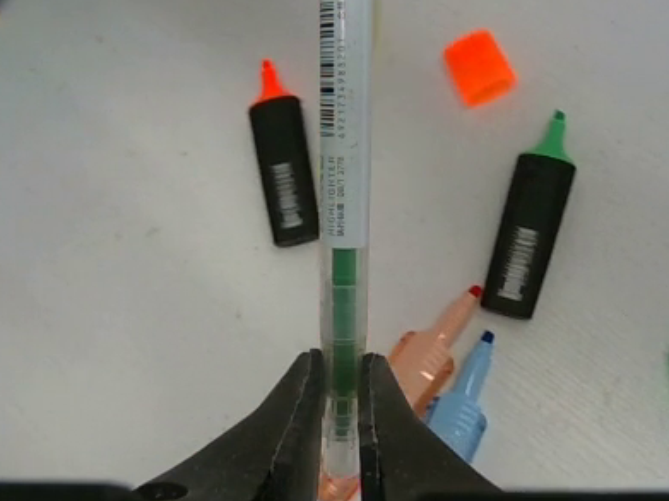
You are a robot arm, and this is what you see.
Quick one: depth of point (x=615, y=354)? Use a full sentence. Point (x=615, y=354) is at a depth of 11.1 inches.
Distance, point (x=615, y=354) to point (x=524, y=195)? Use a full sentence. Measured point to point, point (x=615, y=354) and point (x=524, y=195) are 3.2 inches apart.
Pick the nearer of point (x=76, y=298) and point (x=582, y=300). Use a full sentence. Between point (x=76, y=298) and point (x=582, y=300), the one that comes first in depth is point (x=582, y=300).
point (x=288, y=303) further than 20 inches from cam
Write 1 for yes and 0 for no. 0
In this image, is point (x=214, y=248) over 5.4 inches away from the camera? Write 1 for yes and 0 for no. 1
